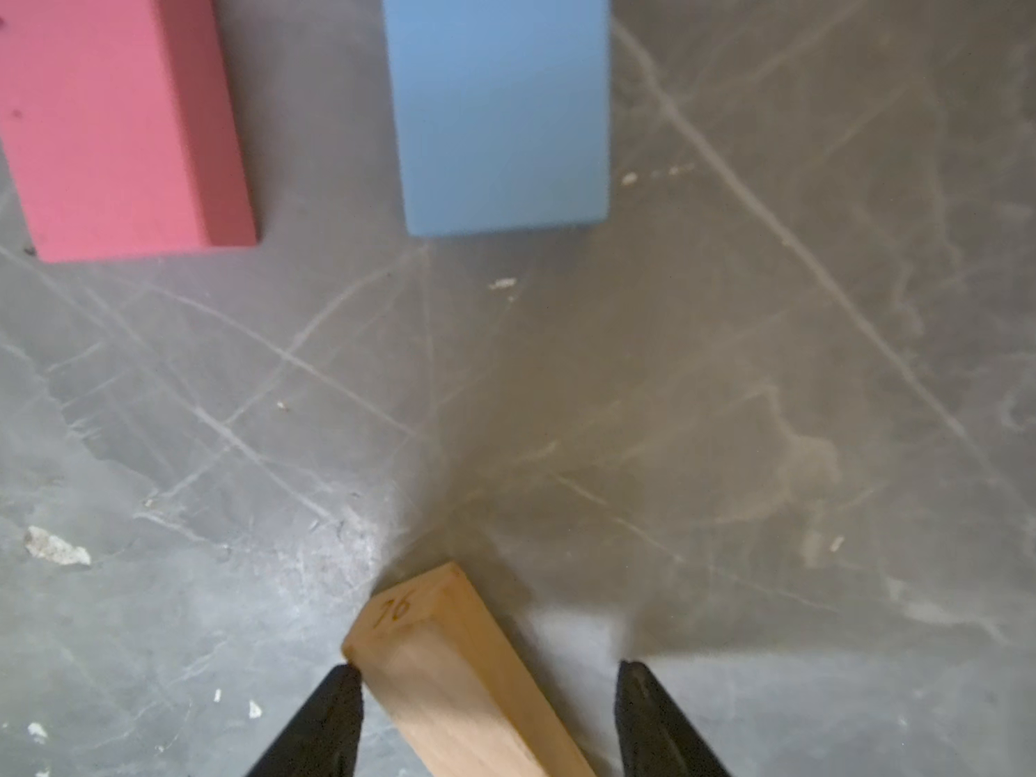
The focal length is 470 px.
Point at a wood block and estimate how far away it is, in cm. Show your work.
Pixel: (427, 645)
Endpoints: (425, 763), (538, 688)
Size in pixels = √((538 − 425)² + (763 − 688)²) = 136 px
Actual size ≈ 2.7 cm
Distance from the camera = focal length × actual size / size in pixels = 470 × 2.7 / 136 = 9.3 cm
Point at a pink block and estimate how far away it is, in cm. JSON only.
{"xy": [101, 76], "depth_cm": 6.6}
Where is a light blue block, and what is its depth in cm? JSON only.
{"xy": [500, 67], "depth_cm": 6.1}
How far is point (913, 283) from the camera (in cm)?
7.8
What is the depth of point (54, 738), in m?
0.128
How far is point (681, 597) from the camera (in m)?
0.099
